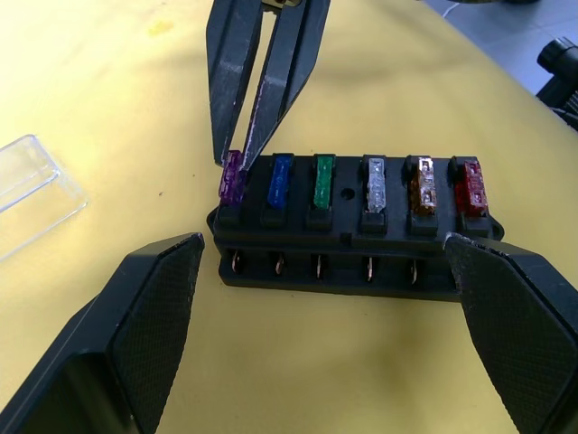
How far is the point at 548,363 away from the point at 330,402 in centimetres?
6.7

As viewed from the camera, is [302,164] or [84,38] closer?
[302,164]

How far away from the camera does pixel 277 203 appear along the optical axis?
0.381 feet

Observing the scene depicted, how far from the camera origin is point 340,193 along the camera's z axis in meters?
0.121

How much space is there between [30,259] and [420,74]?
21.4 centimetres

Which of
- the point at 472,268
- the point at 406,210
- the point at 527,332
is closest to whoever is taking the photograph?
the point at 527,332

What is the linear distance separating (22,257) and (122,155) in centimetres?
6.4

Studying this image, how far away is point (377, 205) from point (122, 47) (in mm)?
230

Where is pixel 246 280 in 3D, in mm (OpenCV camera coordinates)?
(-15, 23, 130)

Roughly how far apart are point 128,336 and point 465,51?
0.742 ft

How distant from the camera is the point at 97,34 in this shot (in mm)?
263

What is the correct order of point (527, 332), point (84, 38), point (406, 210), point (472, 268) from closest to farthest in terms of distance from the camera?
point (527, 332) → point (472, 268) → point (406, 210) → point (84, 38)

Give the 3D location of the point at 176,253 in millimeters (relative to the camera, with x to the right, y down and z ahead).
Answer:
(-26, 8, 82)

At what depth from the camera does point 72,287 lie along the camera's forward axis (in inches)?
5.67

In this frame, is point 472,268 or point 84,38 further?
point 84,38

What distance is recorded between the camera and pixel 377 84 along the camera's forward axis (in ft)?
0.636

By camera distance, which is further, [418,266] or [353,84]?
[353,84]

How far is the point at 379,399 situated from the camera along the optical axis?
0.355 ft

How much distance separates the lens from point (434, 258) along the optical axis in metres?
0.112

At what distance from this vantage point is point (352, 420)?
0.106 meters

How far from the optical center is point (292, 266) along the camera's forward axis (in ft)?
0.422

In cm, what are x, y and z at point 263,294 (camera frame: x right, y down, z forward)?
(-0.9, 2.9, 13.5)

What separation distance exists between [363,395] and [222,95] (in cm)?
10.3
